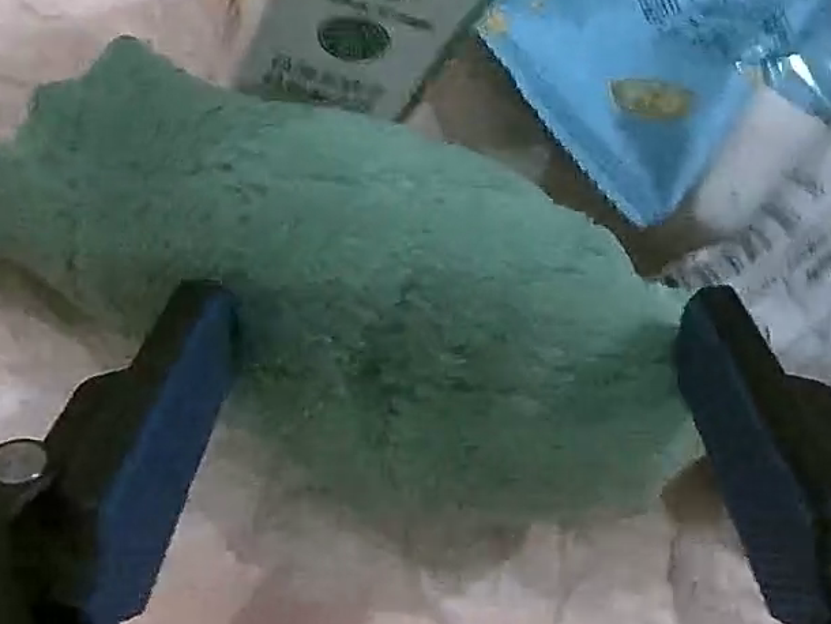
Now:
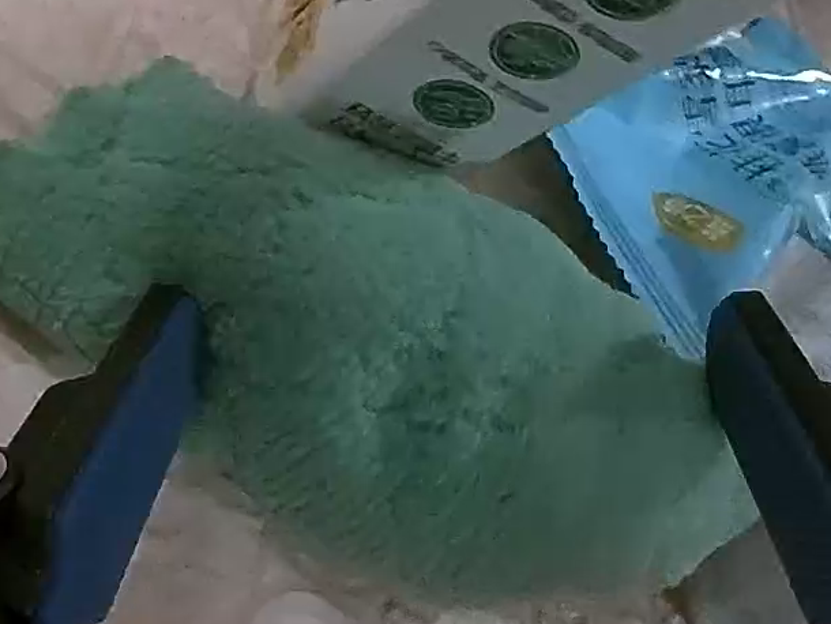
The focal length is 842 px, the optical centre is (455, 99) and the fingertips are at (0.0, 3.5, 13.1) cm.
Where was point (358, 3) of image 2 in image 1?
out of view
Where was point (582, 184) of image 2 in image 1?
[529, 86]
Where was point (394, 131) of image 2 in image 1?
[317, 75]
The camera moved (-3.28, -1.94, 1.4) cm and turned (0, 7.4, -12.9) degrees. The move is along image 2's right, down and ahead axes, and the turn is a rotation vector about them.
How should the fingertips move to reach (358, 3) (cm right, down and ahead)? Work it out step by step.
In image 1: out of view, so can't triangulate
Depth: about 12.3 cm
Right of the camera = (x - centre x) * depth / focal length = (358 - 455) * 12.3 / 842 = -1.4 cm
Down from the camera = (y - centre y) * depth / focal length = (3 - 99) * 12.3 / 842 = -1.4 cm
Offset = (right, down, depth) - fingertips = (-1.4, -1.4, 12.3) - (0.0, 3.5, 13.1) = (-1.4, -4.9, -0.8) cm
Between the fingers? no
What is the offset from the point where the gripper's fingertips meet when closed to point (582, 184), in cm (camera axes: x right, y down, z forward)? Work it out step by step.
In image 1: (529, 86)
Lens distortion: small
Without the rotation = (529, 86) rotated by (0, -7.4, 12.9) degrees = (422, 91)
Shift in x = 422 - 582 = -160 px
Pixels from centre = 422 - 455 = -33 px
Depth = (focal length * move right - pixels from centre * move ahead) / shift = (842 * (-3.28) - (-33) * 1.4) / (-160) = (-2761.76 - (-46.2)) / (-160) = -2715.56 / (-160) = 17.0 cm
Right of the camera = (x - centre x) * depth / focal length = (582 - 455) * 17.0 / 842 = 2.6 cm
Down from the camera = (y - centre y) * depth / focal length = (184 - 99) * 17.0 / 842 = 1.7 cm
Offset = (right, down, depth) - fingertips = (2.6, 1.7, 17.0) - (0.0, 3.5, 13.1) = (2.6, -1.8, 3.9) cm
Between the fingers? no
